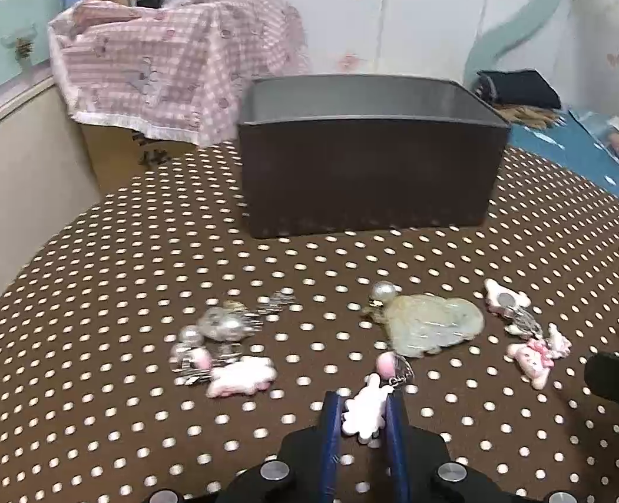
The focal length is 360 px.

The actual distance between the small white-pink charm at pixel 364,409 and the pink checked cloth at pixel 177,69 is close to 79 cm.
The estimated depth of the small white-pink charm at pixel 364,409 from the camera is 12 cm.
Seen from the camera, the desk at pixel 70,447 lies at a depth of 11 cm.
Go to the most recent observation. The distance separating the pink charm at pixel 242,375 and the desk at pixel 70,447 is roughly 9 cm.
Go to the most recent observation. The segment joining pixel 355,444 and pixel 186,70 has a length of 80 cm.
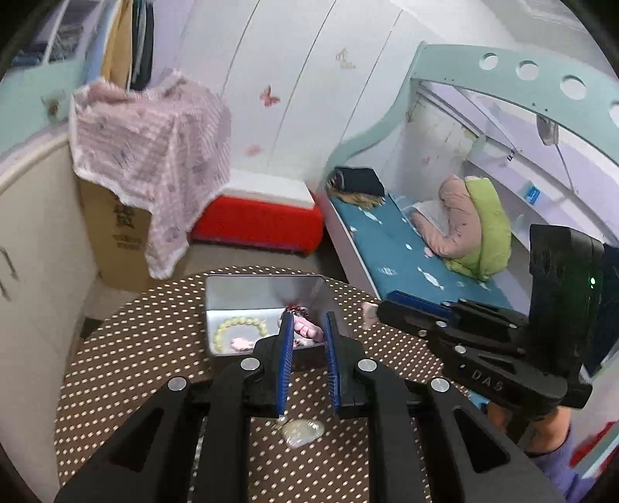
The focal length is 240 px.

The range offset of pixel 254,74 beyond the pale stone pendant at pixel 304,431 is 84 cm.
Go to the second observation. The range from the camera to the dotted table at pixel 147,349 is 21 cm.
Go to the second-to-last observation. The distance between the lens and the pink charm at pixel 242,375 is 13 cm.
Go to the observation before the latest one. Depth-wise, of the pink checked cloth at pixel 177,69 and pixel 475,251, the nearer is pixel 475,251.
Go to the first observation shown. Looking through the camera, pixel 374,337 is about 15 cm away.
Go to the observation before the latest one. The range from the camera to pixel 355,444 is 12 cm.
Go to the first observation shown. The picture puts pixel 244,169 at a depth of 18 cm.
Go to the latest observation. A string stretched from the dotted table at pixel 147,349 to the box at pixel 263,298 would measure 16 cm.
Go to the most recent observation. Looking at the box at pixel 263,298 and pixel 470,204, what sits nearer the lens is the box at pixel 263,298.
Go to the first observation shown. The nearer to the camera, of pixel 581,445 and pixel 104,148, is pixel 581,445.
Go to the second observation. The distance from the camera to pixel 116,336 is 20 cm.
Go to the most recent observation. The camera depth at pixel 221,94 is 107 cm.
